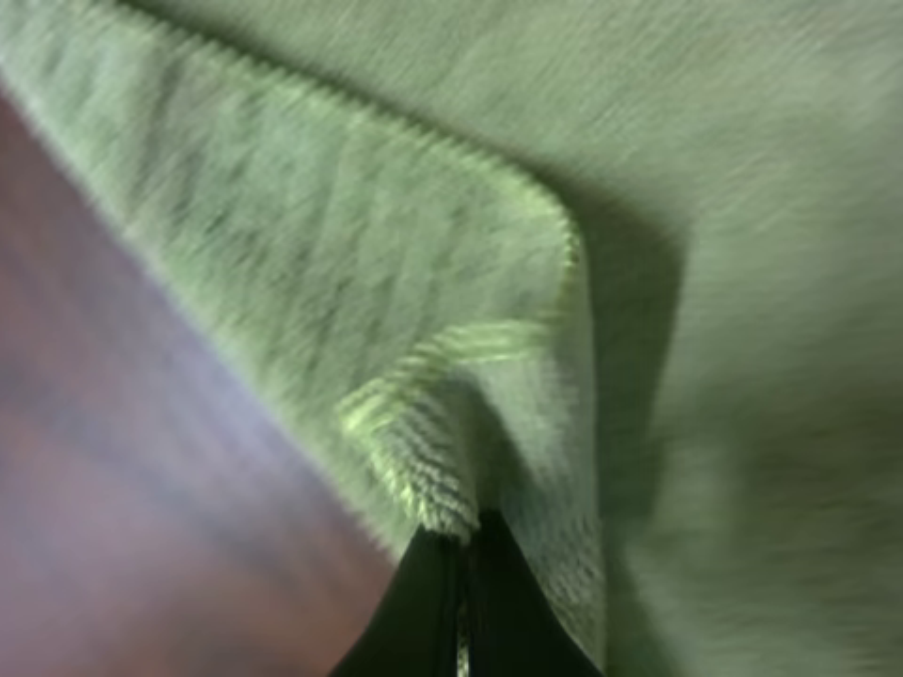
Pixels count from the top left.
In this image, the cloth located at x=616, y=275 sits on the gripper's right.
The distance between the camera and the cloth comes out to 10.2 cm.
Per the wrist feed, pointing the jaws at the cloth needs a move up.
